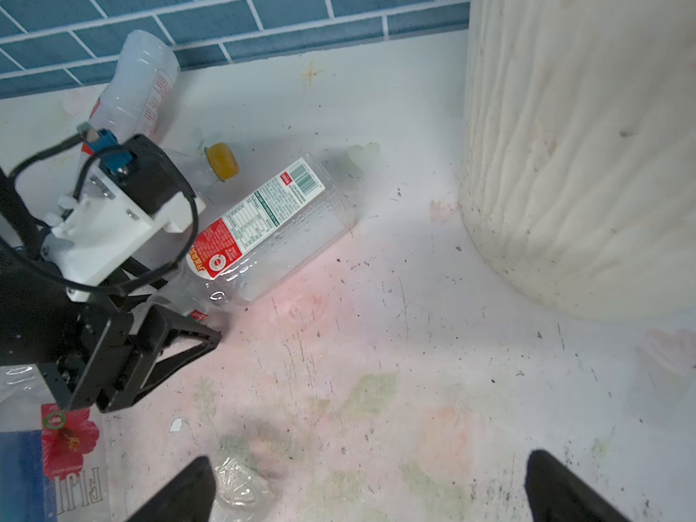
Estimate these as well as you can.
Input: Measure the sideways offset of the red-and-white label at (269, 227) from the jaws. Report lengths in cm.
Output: 7.6 cm to the left
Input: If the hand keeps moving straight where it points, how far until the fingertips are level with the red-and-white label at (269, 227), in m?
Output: 0.179 m
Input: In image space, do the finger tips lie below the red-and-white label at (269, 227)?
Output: yes
